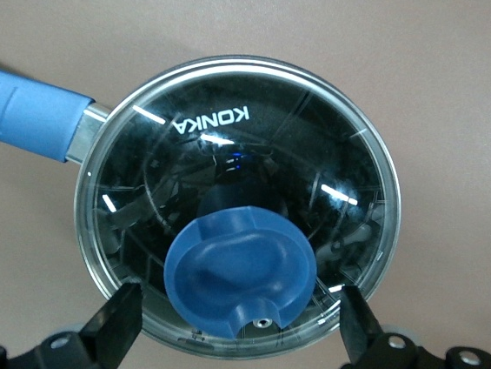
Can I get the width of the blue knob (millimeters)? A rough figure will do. 61 millimeters
